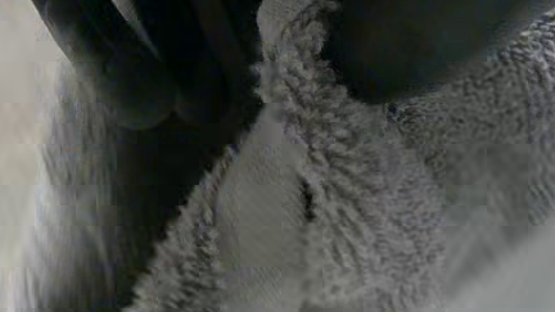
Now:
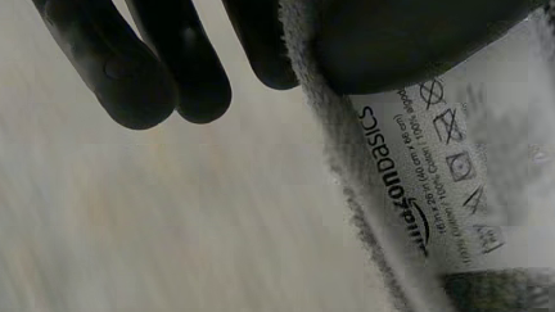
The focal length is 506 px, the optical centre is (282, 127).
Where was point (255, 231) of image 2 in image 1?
[17, 10]
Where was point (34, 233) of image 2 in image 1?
out of view
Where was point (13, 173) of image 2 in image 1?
out of view
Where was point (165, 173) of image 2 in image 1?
out of view
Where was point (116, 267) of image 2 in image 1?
out of view
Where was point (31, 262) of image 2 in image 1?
out of view
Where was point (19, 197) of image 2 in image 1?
out of view
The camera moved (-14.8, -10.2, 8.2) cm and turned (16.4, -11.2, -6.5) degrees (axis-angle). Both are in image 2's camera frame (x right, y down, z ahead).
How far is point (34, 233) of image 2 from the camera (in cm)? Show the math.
Same point in image 1: out of view, so can't triangulate
Depth by eye: about 54.6 cm
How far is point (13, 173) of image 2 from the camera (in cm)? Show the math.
Same point in image 1: out of view, so can't triangulate
Depth by eye: about 55.6 cm
